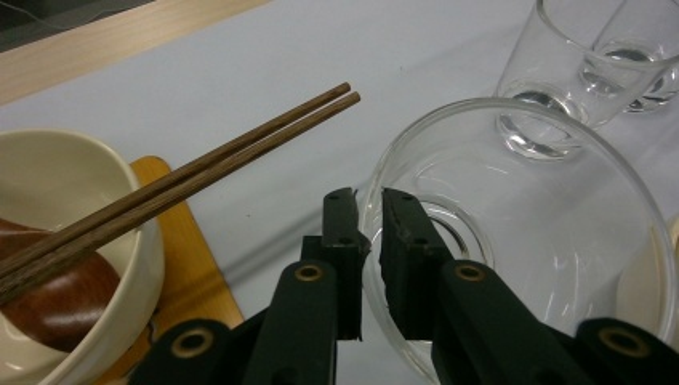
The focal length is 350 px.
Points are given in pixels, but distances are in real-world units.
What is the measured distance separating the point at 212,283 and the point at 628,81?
231mm

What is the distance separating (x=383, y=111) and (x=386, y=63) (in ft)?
0.163

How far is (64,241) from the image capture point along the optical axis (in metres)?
0.123

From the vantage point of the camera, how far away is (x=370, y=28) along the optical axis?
0.292 meters

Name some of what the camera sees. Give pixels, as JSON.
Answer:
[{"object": "clear glass cup", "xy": [513, 241]}]

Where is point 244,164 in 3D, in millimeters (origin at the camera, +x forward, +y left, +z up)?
(144, 39, 12)

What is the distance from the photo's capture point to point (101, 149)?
0.152 m

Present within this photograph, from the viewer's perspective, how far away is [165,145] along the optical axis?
0.236 metres

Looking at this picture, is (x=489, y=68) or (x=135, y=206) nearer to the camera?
(x=135, y=206)

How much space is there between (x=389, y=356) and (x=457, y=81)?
20.0 centimetres

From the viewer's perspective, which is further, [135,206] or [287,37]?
[287,37]

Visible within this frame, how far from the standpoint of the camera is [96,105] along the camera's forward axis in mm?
254

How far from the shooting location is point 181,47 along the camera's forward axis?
0.283 meters

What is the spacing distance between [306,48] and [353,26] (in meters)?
0.047

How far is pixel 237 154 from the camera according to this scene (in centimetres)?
14.2

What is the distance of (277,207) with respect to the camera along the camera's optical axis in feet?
0.700

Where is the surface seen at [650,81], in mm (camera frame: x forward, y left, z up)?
(165, -150, 54)
